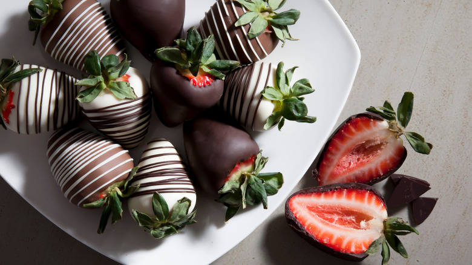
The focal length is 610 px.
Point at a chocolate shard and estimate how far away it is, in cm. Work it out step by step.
Pixel: (406, 192)
Edge pixels: (386, 203), (423, 183)
Apparent span = √((423 - 386)² + (203 - 183)²) = 42 px
Physical span ≈ 2.0 cm
Depth = focal length × physical span / apparent span = 610 × 2.0 / 42 = 29.0 cm
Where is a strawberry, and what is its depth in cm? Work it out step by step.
Pixel: (369, 145)
Edge pixels: (314, 176), (410, 117)
Apparent span = √((410 - 314)² + (176 - 117)²) = 113 px
Physical span ≈ 5.3 cm
Depth = focal length × physical span / apparent span = 610 × 5.3 / 113 = 28.6 cm
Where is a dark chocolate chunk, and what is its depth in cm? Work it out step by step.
Pixel: (423, 208)
Edge pixels: (414, 221), (430, 198)
Apparent span = √((430 - 414)² + (221 - 198)²) = 28 px
Physical span ≈ 1.4 cm
Depth = focal length × physical span / apparent span = 610 × 1.4 / 28 = 30.5 cm
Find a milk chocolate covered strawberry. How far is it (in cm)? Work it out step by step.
Pixel: (228, 162)
Edge pixels: (192, 120), (265, 208)
Apparent span = √((265 - 192)² + (208 - 120)²) = 114 px
Physical span ≈ 4.9 cm
Depth = focal length × physical span / apparent span = 610 × 4.9 / 114 = 26.2 cm
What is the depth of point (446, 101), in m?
0.311
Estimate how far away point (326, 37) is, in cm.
28.0
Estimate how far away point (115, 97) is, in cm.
25.0
